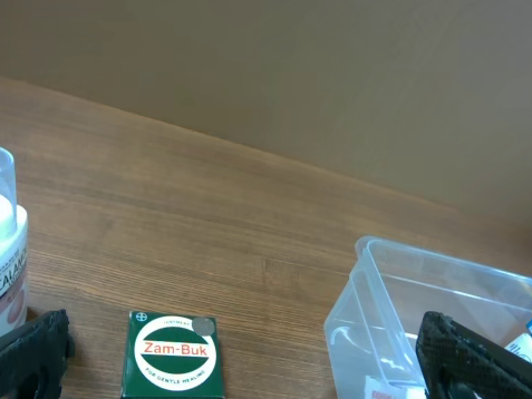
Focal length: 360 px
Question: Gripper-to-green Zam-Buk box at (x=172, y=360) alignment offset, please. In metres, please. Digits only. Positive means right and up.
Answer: [-0.048, -0.125]

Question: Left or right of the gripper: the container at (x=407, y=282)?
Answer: right

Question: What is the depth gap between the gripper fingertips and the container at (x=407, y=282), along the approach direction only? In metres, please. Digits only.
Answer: 0.183

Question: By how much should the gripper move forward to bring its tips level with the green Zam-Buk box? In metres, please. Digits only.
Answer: 0.096

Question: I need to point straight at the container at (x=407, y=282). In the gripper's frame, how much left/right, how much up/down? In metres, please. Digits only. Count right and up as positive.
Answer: [0.141, -0.131]

